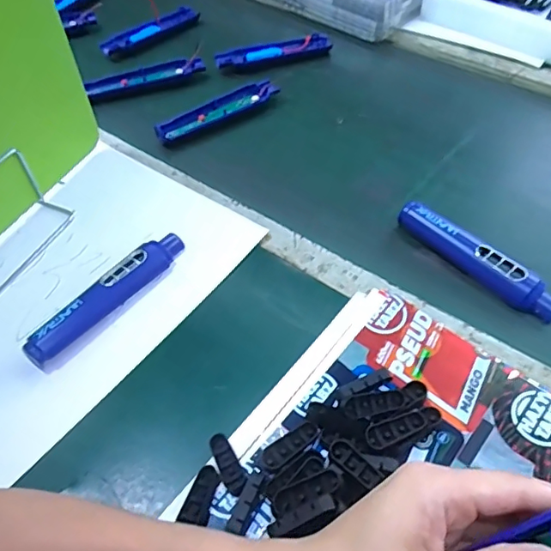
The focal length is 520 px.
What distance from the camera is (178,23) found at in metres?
0.819

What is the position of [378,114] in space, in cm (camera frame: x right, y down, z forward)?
(13.4, -20.9, 67.1)

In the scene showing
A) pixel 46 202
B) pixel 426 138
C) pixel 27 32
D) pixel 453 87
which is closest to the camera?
pixel 27 32

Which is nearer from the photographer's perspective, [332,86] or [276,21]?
[332,86]

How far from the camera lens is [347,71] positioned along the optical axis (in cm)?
74.7

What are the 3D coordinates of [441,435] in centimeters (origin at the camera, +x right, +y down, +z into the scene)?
(12.5, 12.0, 38.8)

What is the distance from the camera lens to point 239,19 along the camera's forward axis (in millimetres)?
887

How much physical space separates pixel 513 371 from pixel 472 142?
32.2 cm

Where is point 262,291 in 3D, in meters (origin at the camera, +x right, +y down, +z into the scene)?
(-0.013, 0.015, 0.487)

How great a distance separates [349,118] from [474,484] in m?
0.531

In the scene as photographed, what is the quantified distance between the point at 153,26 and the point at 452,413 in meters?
0.714

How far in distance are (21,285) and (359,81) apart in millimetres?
514

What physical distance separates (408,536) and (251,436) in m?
0.196

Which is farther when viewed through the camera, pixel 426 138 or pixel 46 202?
pixel 426 138

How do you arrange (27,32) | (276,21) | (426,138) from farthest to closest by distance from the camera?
(276,21)
(426,138)
(27,32)

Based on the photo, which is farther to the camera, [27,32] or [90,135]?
[90,135]

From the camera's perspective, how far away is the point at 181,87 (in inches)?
28.46

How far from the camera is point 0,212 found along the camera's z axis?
0.529 m

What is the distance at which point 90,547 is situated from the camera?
0.259 meters

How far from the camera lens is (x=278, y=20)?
0.903m

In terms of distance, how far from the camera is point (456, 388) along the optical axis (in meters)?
0.412

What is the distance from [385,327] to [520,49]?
1.711 feet

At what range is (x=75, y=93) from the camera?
21.80 inches
